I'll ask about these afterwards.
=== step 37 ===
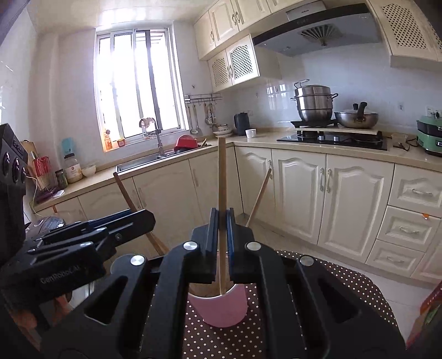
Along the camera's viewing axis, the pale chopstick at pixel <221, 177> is twelve centimetres out.
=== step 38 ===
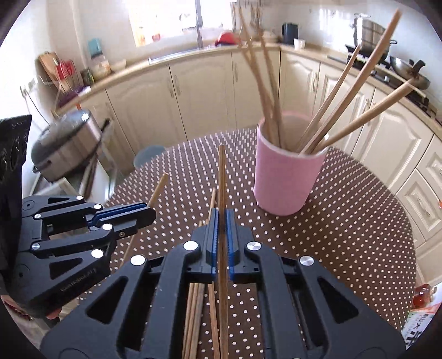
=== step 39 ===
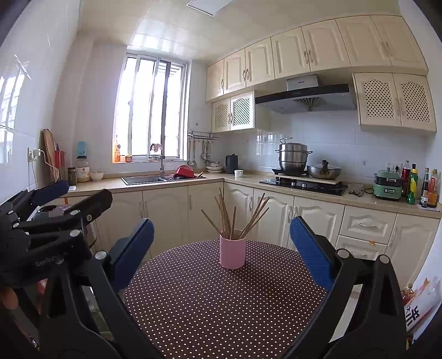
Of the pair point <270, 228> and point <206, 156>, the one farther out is point <206, 156>.
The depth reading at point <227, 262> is forty-six centimetres.
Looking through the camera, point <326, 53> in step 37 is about ninety-seven centimetres away.
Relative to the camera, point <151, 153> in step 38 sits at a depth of one hundred seven centimetres.
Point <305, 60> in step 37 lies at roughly one hundred fifteen centimetres from the camera.
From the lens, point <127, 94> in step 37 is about one hundred forty-four centimetres away.
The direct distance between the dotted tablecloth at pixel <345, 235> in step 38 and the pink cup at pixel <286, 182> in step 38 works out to twelve centimetres.
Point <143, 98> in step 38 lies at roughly ninety centimetres from the camera.
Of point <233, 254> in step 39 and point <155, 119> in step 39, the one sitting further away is point <155, 119> in step 39.
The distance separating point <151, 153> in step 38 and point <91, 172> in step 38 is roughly fifty-three centimetres.
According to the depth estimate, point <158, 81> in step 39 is one hundred eighty-seven centimetres from the camera.
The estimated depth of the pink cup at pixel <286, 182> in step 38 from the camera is seventeen centimetres.
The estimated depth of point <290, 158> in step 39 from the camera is one hundred forty-three centimetres.
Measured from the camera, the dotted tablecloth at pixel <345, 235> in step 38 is seventeen centimetres away.
